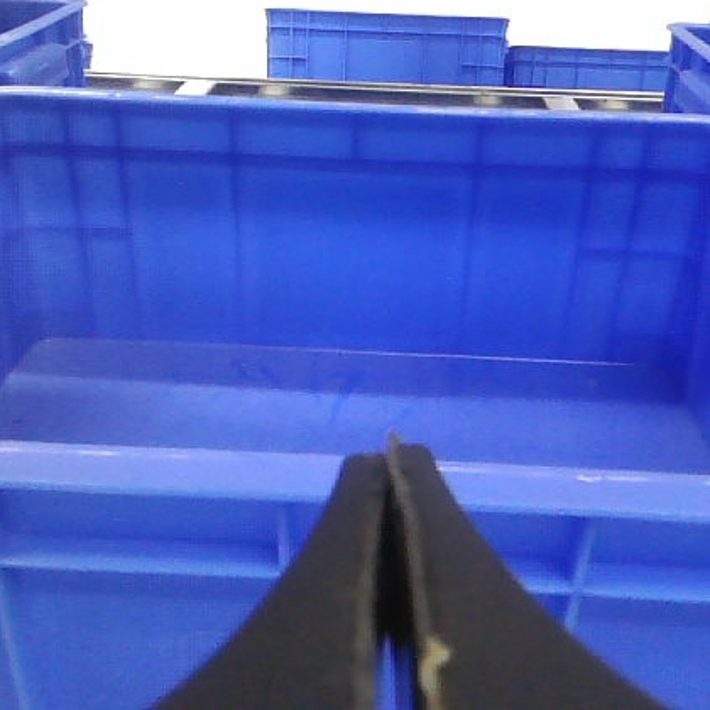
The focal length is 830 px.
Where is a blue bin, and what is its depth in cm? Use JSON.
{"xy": [340, 46], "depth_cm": 149.6}
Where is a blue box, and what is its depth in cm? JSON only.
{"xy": [577, 68], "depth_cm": 180.5}
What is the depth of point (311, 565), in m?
0.08
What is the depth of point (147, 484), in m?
0.18
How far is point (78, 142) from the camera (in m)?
0.47
